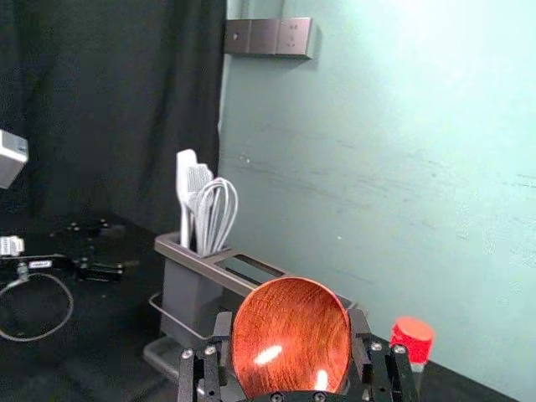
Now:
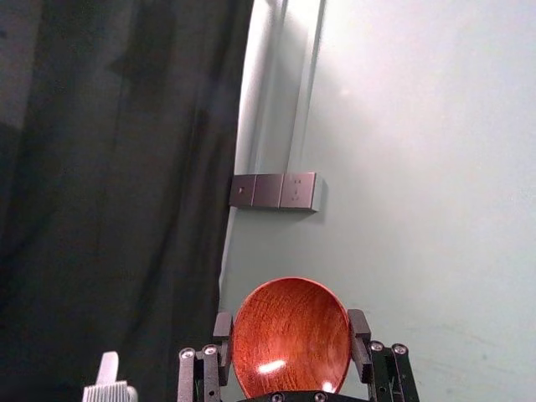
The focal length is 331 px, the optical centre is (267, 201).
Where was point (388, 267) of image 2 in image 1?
[370, 109]
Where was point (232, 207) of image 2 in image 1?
[227, 54]
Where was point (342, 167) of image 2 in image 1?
[338, 12]
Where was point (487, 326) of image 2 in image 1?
[441, 153]
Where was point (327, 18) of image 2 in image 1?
out of view
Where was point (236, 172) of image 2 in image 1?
[229, 17]
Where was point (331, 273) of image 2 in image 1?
[321, 116]
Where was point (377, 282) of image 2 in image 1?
[360, 122]
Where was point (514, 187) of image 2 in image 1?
[490, 34]
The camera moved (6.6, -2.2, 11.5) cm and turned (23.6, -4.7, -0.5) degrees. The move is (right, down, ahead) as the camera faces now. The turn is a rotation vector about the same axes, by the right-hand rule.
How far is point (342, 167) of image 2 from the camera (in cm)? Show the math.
In image 1: (338, 12)
Lens distortion: small
Corrected for the turn = (338, 12) rotated by (-23.6, 4.7, 0.5) degrees = (357, 164)
Shift in x = 357 - 342 = 15 px
Pixels from centre = 357 - 267 = 90 px
Depth = (focal length × move right - pixels from centre × move ahead) / shift = (331 × 6.6 - 90 × 11.5) / 15 = (2184.6 - 1035) / 15 = 1149.6 / 15 = 76.6 cm
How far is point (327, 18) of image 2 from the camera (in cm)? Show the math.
In image 1: out of view, so can't triangulate
Depth by eye ≈ 87.7 cm
